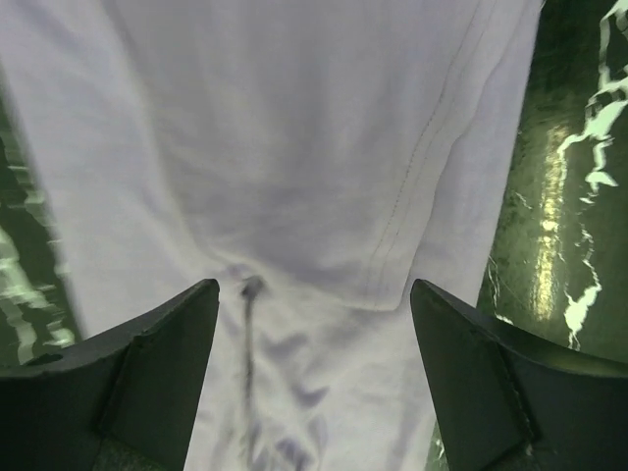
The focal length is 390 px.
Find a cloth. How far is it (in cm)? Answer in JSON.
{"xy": [315, 147], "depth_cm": 18.0}
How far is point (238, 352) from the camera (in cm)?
22.0
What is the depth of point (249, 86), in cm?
17.2
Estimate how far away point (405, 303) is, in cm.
20.4
